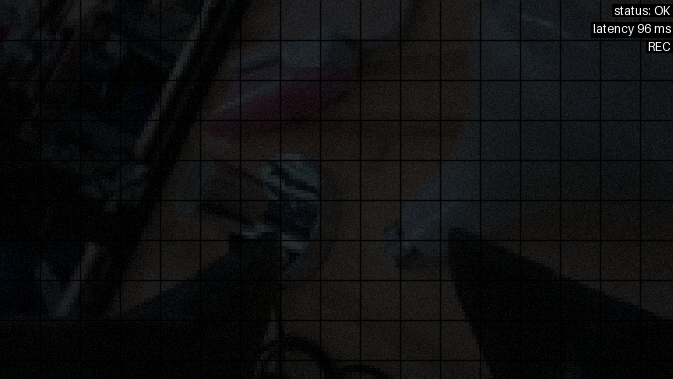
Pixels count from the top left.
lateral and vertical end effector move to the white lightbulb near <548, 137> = right 57 mm; up 33 mm
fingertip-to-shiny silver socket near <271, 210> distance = 127 mm
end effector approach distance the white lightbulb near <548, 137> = 12 mm
